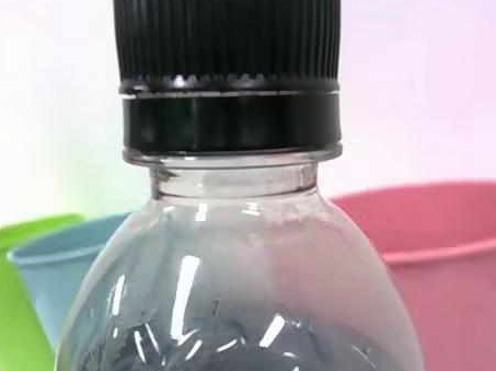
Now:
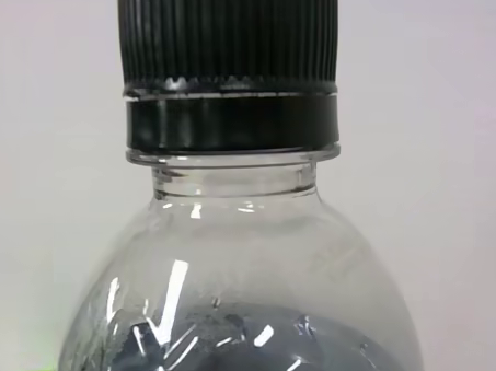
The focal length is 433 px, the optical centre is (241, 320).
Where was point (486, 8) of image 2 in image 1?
out of view
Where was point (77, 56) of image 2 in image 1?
out of view
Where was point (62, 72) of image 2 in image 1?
out of view
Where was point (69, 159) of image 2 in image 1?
out of view
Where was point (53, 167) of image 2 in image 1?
out of view
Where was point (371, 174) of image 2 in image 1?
out of view
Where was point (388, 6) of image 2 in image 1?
out of view
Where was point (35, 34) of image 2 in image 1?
out of view
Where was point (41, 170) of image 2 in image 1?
out of view
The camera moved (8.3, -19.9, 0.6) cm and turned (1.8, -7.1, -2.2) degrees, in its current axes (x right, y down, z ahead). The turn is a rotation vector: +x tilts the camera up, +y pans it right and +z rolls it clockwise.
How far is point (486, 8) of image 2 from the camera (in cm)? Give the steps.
In image 1: out of view, so can't triangulate
Depth by eye ≈ 23.5 cm
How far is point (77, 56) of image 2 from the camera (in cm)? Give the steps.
In image 1: out of view, so can't triangulate
Depth by eye ≈ 35.3 cm
